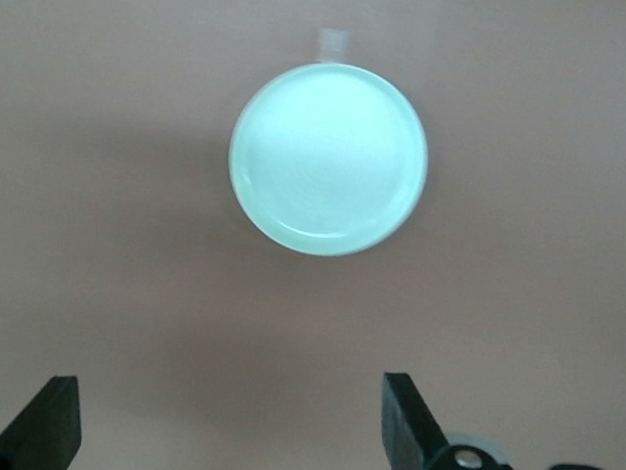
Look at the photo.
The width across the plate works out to 19 cm.
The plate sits 50 cm from the camera.
